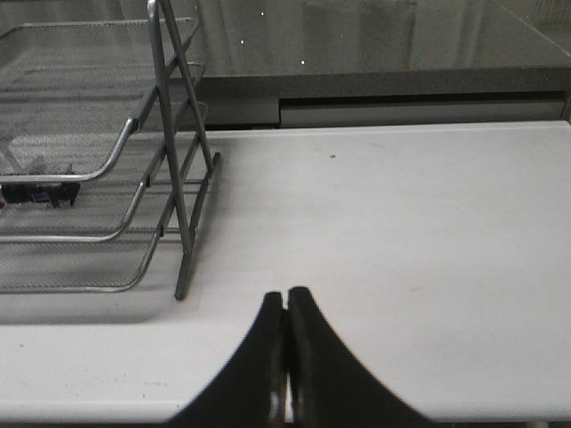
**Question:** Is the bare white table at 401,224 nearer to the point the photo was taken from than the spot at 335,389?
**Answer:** no

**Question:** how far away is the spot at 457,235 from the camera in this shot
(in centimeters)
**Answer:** Somewhere near 50.0 centimeters.

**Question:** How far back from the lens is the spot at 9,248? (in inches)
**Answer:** Depth: 20.0 inches.

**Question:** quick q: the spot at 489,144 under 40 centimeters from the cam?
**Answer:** no

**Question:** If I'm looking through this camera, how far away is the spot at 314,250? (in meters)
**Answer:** Looks like 0.493 meters.

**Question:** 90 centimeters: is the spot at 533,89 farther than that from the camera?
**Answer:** no

